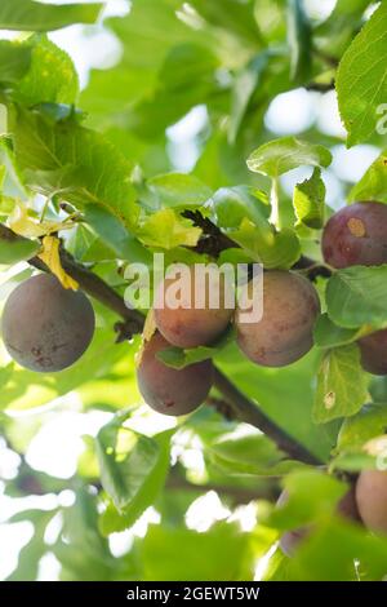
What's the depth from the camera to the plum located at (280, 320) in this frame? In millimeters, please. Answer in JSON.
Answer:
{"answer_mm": 717}
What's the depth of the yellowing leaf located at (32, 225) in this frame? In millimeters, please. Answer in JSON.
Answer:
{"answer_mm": 723}
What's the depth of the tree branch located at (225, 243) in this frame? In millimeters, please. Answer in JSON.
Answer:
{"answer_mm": 742}
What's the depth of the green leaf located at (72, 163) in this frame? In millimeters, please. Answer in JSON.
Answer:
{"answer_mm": 716}
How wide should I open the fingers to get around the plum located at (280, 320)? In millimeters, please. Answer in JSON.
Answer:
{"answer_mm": 35}
